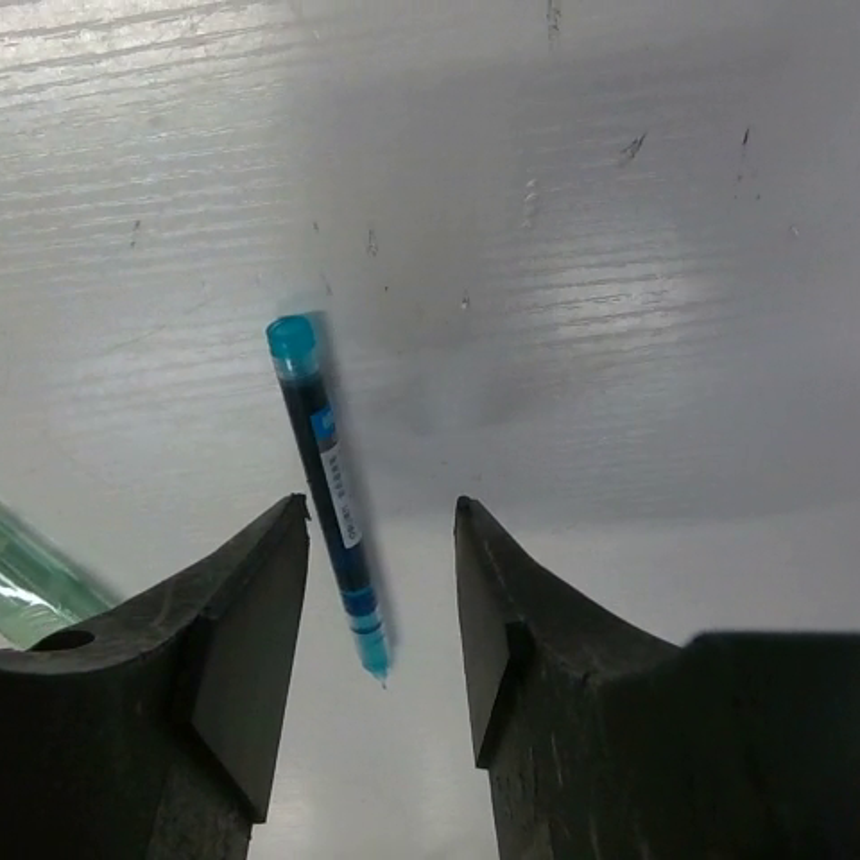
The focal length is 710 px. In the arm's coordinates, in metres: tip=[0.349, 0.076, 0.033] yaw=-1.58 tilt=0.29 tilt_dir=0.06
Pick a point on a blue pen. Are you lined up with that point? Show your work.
Blue pen: at (289, 335)
Spot straight below the gripper: (384, 456)
Error right in the image ≈ -0.017 m
Error up in the image ≈ 0.034 m
Image right, in the arm's axes = (cos(yaw), sin(yaw)) = (cos(-1.58), sin(-1.58)) = (-0.009, -1.000)
Image up, in the arm's axes = (-sin(yaw), cos(yaw)) = (1.000, -0.009)
Move = error right × image right + error up × image up = -0.017 × (-0.009, -1.000) + 0.034 × (1.000, -0.009) = (0.034, 0.017) m
New position = tip + move = (0.349, 0.076) + (0.034, 0.017) = (0.383, 0.093) m
Length of the move = √(0.034² + 0.017²) = 0.038 m
Lined up (within 0.02 m)? 0.038 ≥ 0.02, so no
